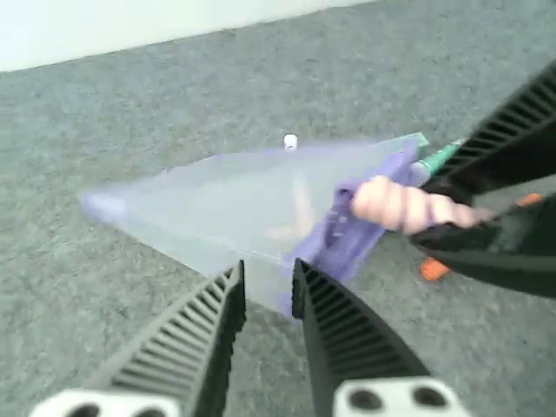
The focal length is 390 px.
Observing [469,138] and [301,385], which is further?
[301,385]

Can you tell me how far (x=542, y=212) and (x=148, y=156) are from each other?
330mm

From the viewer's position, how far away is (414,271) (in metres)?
0.31

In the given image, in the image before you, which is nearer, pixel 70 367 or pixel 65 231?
pixel 70 367

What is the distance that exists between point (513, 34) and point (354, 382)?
584mm

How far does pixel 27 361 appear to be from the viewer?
0.837 feet

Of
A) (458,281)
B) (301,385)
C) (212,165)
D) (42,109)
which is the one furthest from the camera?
(42,109)

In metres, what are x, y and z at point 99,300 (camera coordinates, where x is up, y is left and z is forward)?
(-0.065, 0.127, 0.282)

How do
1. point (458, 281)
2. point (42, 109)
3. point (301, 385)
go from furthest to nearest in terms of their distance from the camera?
point (42, 109) > point (458, 281) > point (301, 385)

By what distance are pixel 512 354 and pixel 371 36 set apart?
0.39m

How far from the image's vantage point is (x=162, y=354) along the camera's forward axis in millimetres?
84

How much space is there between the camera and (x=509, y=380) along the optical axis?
0.26m

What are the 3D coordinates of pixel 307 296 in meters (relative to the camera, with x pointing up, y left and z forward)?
(-0.024, -0.009, 0.109)

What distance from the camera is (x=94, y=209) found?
0.33 meters

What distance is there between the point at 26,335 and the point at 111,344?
2.30 inches

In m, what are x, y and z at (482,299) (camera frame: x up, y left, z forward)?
(-0.067, -0.154, 0.294)

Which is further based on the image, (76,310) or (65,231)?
(65,231)

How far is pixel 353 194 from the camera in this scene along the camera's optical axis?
0.13 metres

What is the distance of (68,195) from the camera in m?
0.33

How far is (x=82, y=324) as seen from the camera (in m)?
0.27

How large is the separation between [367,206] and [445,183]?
28 mm

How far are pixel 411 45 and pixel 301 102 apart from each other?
0.589 ft

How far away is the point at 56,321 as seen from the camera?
272mm
